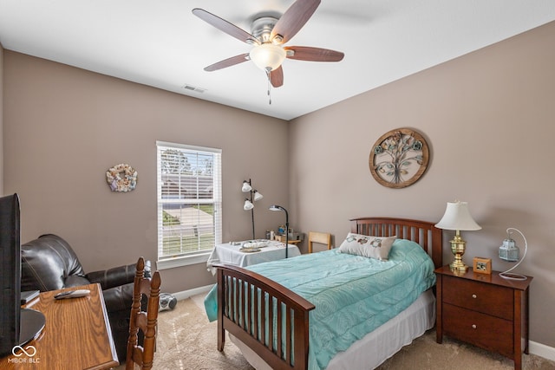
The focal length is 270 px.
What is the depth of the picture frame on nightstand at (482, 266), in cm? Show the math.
Edges: (472, 265), (491, 265)
Actual size ≈ 17.0 cm
Size in the image = 491 − 472 = 19 px
Distance = focal length × actual size / size in the image = 270 × 17.0 / 19 = 241.6 cm
